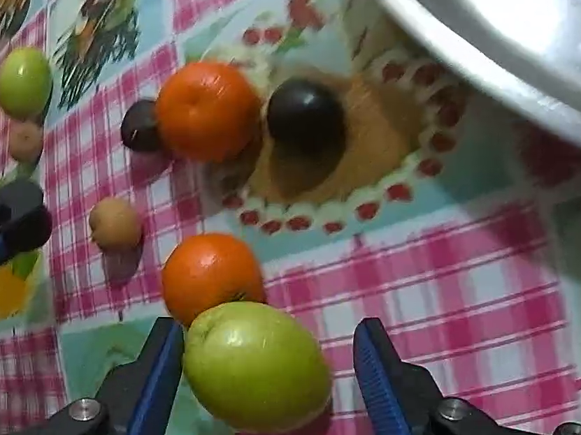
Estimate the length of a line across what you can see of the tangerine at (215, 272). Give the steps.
Real span: about 3.4 cm
Endpoints: (162, 290), (256, 259)
Span in pixels = sqrt((256 - 162)^2 + (290 - 259)^2) = 99 px
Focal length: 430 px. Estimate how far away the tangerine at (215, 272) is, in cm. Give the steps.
Distance from the camera = focal length * real span / span in pixels = 430 * 3.4 / 99 = 14.8 cm
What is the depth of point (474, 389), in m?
0.114
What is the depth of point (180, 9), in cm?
20.0
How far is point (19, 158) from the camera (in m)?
0.244
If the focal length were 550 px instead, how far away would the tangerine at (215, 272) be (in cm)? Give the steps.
Distance from the camera = focal length * real span / span in pixels = 550 * 3.4 / 99 = 18.9 cm
